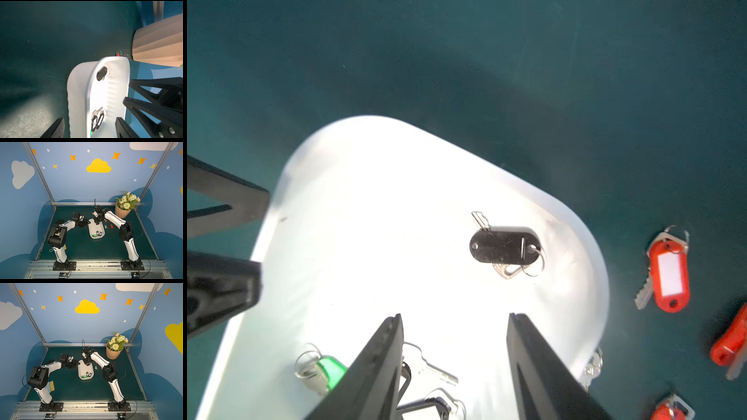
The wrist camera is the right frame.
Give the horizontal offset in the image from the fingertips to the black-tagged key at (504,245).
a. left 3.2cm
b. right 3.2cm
b.
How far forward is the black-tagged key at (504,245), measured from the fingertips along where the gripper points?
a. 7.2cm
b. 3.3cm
a.
